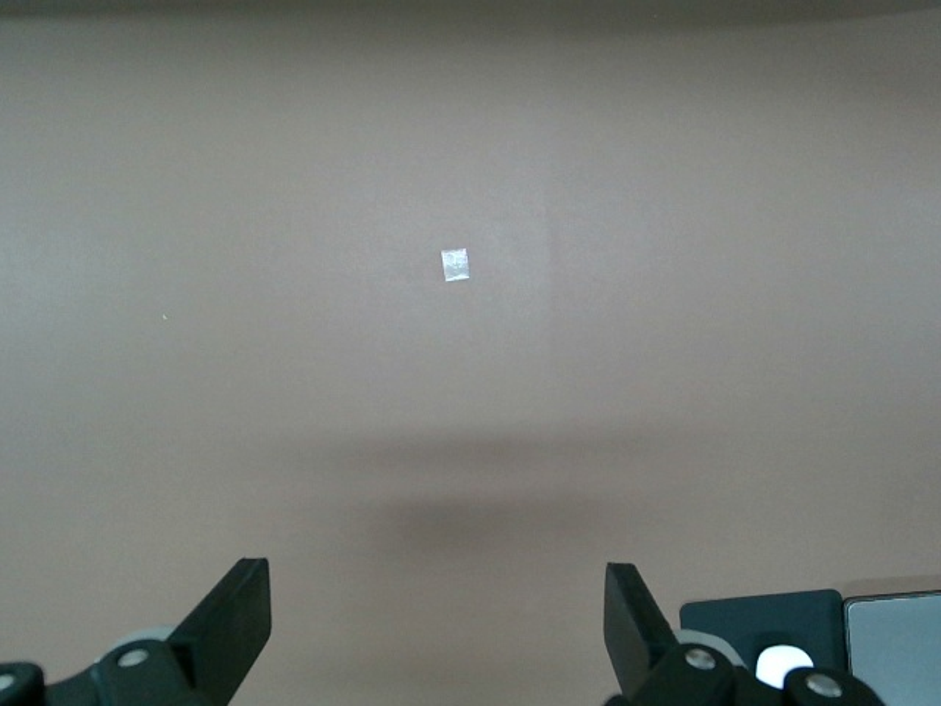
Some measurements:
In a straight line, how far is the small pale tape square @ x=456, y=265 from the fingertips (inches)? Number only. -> 16.6
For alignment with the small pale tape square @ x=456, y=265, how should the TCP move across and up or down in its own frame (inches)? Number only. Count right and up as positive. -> (-0.3, 4.7)
